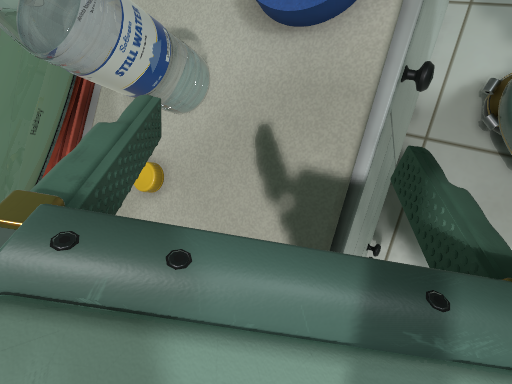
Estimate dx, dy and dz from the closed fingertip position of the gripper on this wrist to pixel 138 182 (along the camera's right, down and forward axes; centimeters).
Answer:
(-13.0, 1.4, 17.8)

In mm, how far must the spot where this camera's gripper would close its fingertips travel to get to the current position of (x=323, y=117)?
131

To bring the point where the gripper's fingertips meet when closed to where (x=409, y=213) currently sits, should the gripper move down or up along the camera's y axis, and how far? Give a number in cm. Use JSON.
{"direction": "down", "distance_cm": 3.2}

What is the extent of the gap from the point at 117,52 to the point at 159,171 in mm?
132

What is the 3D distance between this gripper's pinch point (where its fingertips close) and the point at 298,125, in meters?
0.132

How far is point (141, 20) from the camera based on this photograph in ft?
0.746

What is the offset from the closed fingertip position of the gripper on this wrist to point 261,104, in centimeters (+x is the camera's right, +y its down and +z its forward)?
(-0.7, -5.4, 14.1)

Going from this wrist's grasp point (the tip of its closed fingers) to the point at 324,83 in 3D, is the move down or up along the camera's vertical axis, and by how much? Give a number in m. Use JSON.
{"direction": "up", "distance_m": 0.066}

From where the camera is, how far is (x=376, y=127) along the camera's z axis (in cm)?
26.6

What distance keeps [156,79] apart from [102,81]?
0.039 meters

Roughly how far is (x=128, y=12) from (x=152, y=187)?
158 millimetres

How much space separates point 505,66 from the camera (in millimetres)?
896

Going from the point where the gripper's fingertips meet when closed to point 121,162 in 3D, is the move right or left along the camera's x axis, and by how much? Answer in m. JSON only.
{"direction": "left", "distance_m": 0.056}

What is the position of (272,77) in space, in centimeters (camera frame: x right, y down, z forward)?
(1.5, -10.1, 28.8)

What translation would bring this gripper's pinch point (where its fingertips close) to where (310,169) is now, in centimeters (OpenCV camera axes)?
(3.3, 0.5, 12.0)

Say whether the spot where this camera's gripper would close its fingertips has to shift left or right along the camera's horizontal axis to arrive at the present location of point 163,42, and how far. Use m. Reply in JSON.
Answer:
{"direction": "left", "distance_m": 0.082}

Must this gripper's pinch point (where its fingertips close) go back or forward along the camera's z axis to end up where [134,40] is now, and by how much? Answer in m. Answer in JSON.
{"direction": "forward", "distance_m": 0.071}

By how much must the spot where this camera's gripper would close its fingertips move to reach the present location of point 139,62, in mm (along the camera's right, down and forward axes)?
(-95, -69, 82)

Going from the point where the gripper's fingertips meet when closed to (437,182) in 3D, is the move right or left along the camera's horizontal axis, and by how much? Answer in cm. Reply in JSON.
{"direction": "right", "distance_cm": 5.7}

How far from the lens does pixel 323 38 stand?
0.271m
